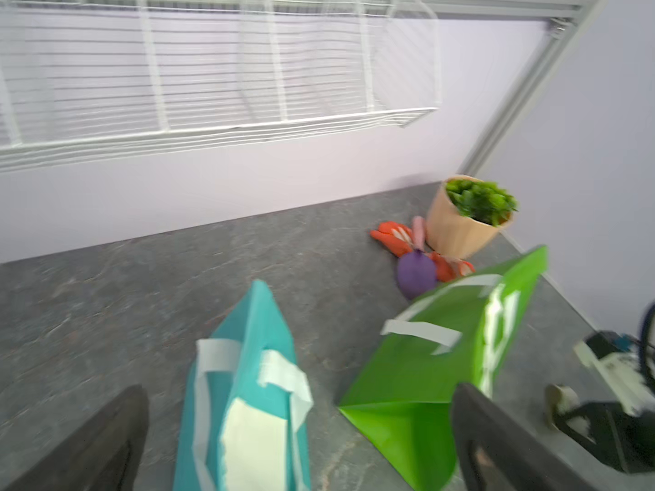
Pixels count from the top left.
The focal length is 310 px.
Forward gap along the gripper's pointing direction between gripper tips and the green bag seen at (447,340)? Tell me briefly.
Answer:
About 172 mm.
What's the horizontal offset of the green bag seen at (447,340) from the tool tip in this view? Tell me briefly.
Answer:
Estimate: 161 mm right.
Which side of the fingers is the teal bag seen at (243,446) on, and how far over? Tell me briefly.
Answer:
38 mm left, roughly.
what is distance of the teal bag seen at (243,446) to the camera
Tell me briefly.
Answer:
About 245 mm.
